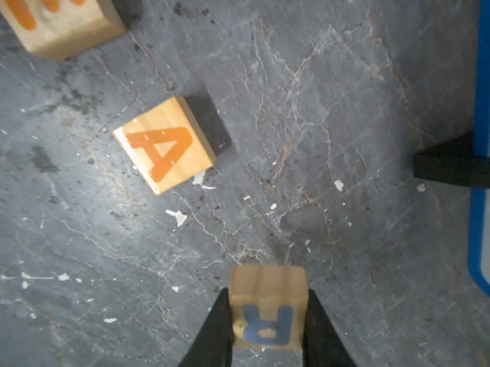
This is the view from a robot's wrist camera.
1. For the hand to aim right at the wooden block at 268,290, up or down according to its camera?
up
